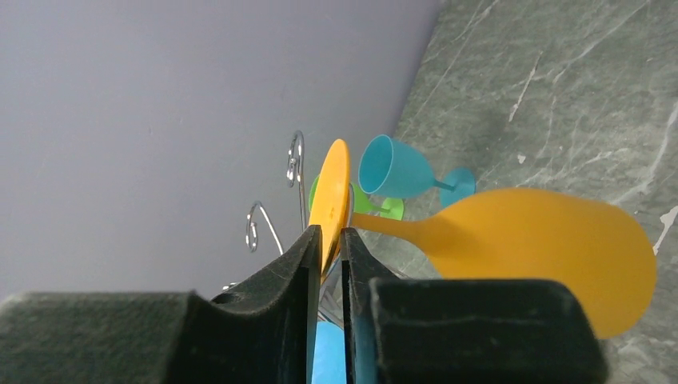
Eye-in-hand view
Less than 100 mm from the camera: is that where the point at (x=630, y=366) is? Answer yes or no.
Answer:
no
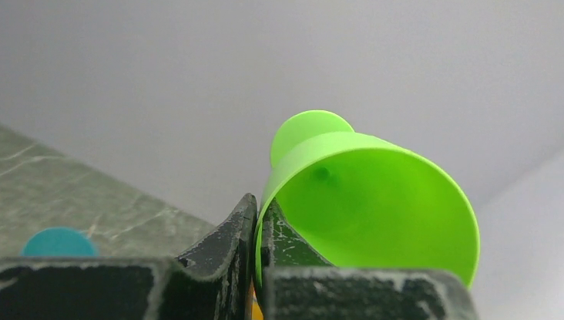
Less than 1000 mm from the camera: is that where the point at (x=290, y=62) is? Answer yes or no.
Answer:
yes
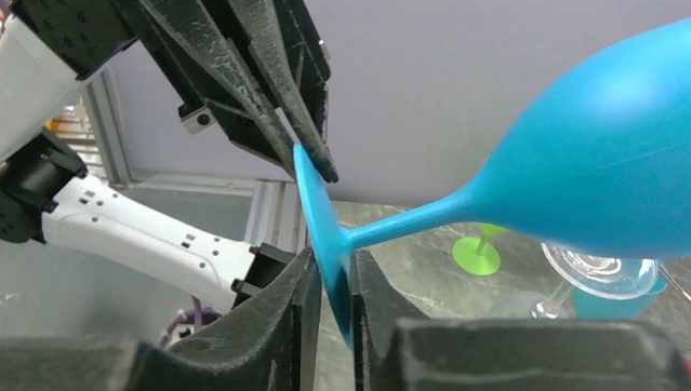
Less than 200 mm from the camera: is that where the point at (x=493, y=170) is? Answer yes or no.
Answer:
yes
